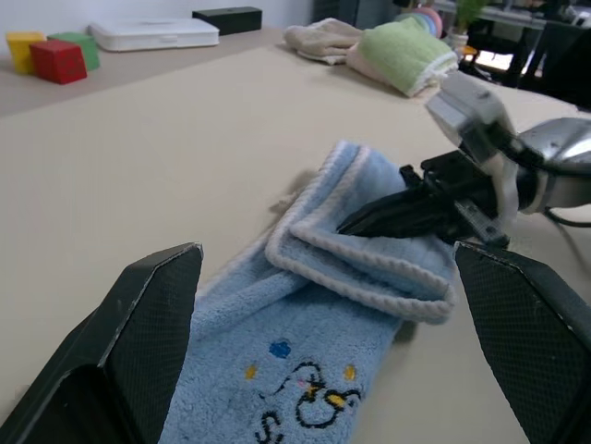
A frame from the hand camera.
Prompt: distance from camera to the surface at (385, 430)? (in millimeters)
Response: 160 mm

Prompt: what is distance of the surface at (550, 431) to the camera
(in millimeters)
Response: 64 mm

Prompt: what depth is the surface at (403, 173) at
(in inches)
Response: 11.9 in

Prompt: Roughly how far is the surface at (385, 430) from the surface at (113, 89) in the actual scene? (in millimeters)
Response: 466 mm

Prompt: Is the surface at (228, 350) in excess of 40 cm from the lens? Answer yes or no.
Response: No

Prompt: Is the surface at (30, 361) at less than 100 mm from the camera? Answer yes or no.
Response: No

